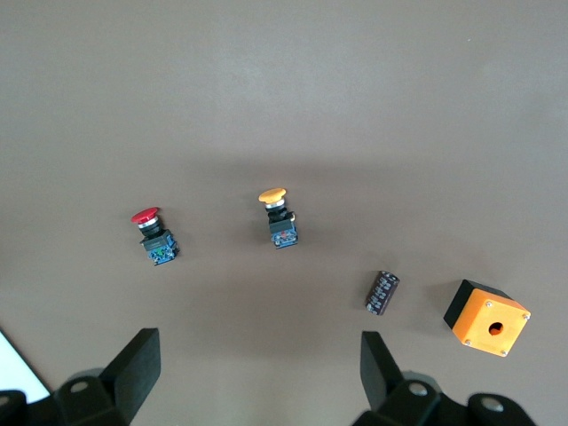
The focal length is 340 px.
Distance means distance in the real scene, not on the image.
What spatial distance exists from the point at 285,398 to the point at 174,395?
0.633 ft

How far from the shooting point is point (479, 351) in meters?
0.568

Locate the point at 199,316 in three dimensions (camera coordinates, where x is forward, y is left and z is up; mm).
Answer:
(550, 140, -164)

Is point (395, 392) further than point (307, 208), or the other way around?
point (307, 208)

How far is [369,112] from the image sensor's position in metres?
0.463

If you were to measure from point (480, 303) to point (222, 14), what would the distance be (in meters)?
0.521

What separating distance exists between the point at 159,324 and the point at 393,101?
0.490 meters

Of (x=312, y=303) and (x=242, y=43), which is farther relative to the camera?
(x=312, y=303)

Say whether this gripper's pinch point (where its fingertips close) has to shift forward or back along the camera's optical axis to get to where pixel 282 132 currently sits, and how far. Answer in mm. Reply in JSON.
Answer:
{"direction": "forward", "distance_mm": 307}

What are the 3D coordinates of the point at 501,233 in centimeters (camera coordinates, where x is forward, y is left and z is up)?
(51.1, -32.3, -2.9)

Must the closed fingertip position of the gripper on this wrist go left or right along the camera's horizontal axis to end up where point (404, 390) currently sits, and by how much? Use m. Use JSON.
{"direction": "right", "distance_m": 0.047}

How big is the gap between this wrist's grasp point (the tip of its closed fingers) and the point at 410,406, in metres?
0.081

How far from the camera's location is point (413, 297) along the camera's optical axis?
1.772 ft

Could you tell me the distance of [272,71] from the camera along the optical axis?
44.9 centimetres

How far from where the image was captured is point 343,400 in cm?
59.6

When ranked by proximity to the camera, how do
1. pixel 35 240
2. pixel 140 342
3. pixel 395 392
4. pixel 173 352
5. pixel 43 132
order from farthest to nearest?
pixel 173 352
pixel 35 240
pixel 43 132
pixel 140 342
pixel 395 392

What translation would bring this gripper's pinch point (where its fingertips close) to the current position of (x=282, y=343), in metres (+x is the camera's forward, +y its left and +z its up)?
(0.400, -0.005, -0.152)

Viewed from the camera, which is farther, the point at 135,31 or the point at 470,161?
the point at 470,161

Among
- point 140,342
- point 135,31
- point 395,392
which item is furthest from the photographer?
point 135,31

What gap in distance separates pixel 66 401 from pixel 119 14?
0.475m

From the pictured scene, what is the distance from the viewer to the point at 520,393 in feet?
1.940

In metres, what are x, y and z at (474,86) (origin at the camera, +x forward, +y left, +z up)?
(0.453, -0.251, 0.170)

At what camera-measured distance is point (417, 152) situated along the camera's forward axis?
47.8 cm

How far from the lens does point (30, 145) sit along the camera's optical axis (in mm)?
476

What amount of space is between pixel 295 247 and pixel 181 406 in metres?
0.359

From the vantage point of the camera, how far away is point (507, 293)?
0.538 meters

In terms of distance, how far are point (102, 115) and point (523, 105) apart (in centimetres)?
57.1
